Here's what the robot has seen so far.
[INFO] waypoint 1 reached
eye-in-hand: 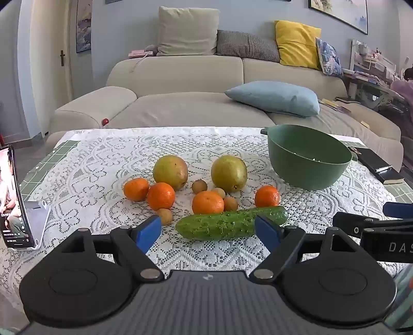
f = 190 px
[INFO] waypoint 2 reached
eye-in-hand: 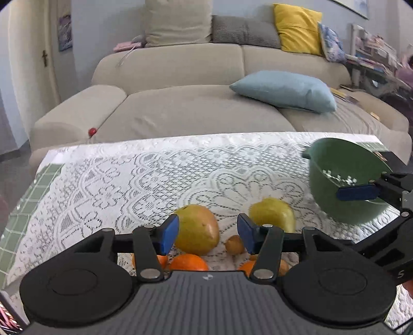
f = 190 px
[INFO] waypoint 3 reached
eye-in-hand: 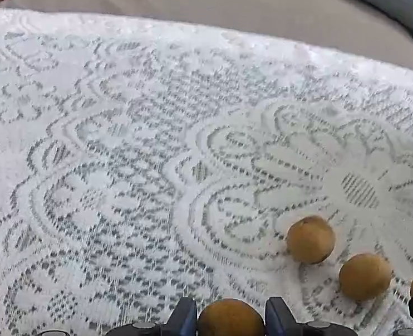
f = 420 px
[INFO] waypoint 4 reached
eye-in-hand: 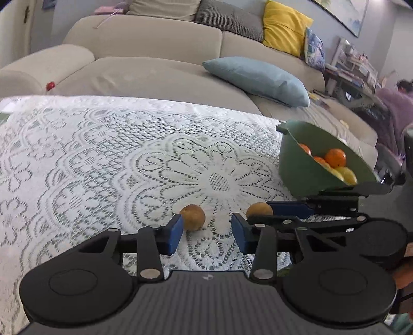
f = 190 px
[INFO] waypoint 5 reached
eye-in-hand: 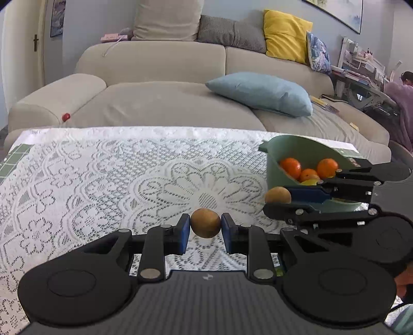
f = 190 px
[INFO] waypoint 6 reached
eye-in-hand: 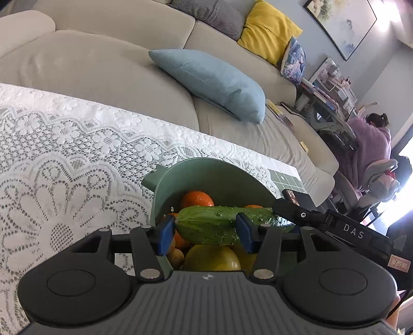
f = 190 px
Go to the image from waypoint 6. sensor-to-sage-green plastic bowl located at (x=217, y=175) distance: 263 millimeters
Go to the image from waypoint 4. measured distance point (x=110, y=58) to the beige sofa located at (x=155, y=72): 401 millimeters
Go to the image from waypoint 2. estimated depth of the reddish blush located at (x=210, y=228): 221 millimeters
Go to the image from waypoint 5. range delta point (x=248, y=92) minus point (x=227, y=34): -328 millimeters
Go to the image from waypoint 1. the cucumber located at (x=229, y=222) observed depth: 241 millimeters
